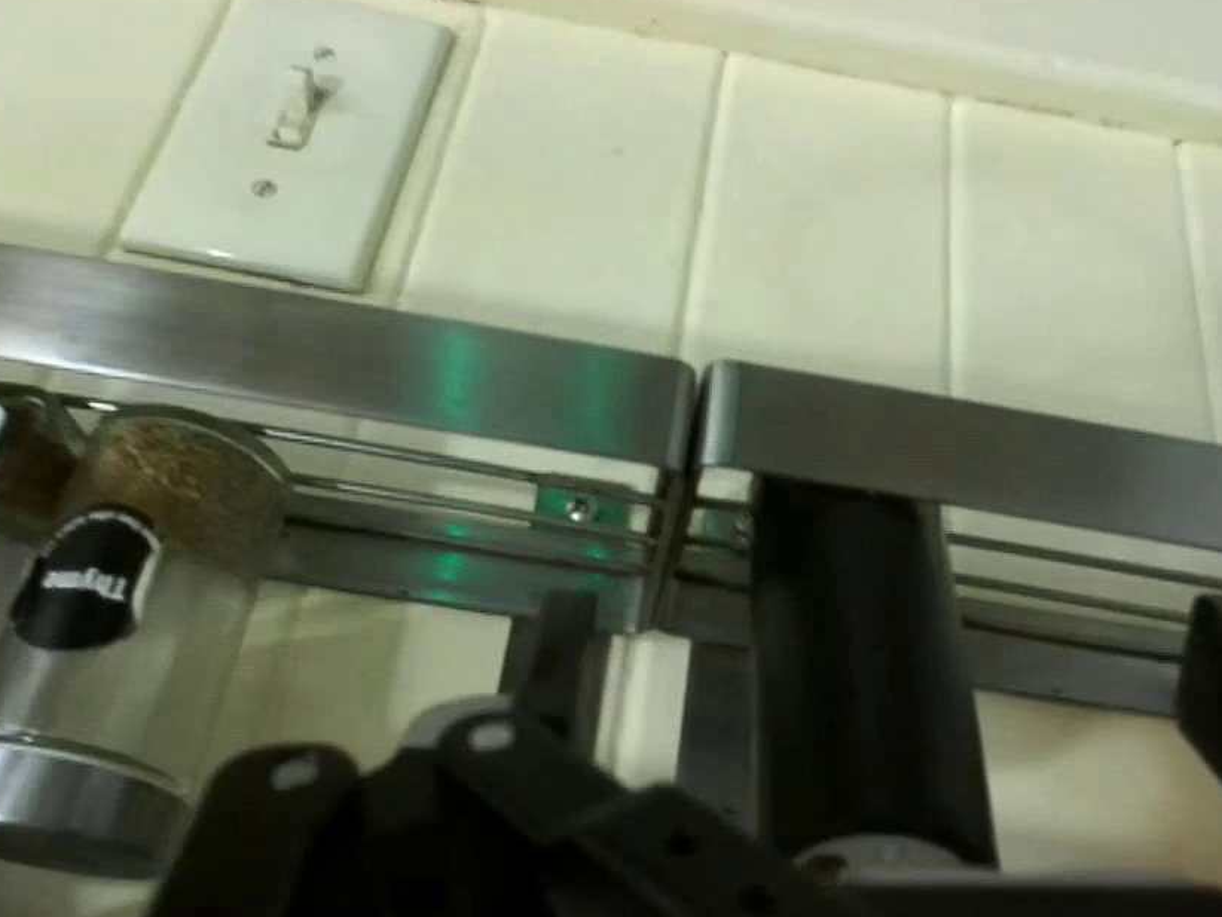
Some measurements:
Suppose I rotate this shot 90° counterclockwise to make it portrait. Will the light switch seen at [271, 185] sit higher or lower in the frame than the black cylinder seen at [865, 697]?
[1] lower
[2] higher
[1]
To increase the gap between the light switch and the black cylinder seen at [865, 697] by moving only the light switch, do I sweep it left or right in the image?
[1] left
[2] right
[1]
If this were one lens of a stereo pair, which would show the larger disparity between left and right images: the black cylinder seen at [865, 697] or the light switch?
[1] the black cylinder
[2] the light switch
[1]
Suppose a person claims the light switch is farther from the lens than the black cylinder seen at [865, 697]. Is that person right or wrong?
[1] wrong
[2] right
[2]
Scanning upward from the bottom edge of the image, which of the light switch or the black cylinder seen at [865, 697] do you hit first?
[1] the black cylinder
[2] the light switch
[1]
